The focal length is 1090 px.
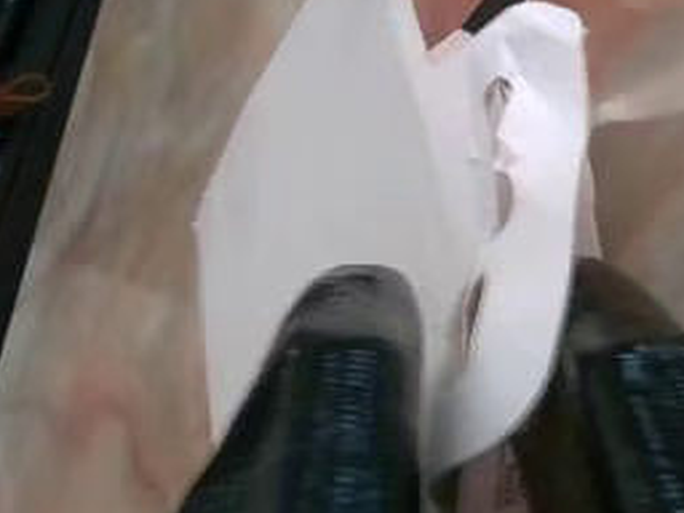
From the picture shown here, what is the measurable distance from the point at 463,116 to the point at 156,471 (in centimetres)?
12.9

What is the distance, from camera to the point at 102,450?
0.250 m

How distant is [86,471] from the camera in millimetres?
253

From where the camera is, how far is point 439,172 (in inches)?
4.75

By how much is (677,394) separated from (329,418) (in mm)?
26

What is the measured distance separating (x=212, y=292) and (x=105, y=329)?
0.072 meters

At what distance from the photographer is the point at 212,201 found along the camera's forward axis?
227 mm

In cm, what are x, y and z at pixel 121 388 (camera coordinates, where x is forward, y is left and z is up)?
(25.5, 5.2, -3.1)

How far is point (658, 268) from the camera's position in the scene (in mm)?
126

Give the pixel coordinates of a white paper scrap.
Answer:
(378, 183)

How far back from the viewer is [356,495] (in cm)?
6.5

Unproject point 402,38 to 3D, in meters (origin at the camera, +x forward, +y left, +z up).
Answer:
(0.138, -0.007, 0.028)

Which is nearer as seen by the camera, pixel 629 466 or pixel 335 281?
pixel 629 466

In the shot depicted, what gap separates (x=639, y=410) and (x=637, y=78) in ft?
0.265

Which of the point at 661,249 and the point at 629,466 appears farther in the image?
the point at 661,249

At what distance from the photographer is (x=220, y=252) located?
8.42 inches

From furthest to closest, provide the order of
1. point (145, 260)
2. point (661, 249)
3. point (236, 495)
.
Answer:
1. point (145, 260)
2. point (661, 249)
3. point (236, 495)

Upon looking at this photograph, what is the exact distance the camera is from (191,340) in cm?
23.3
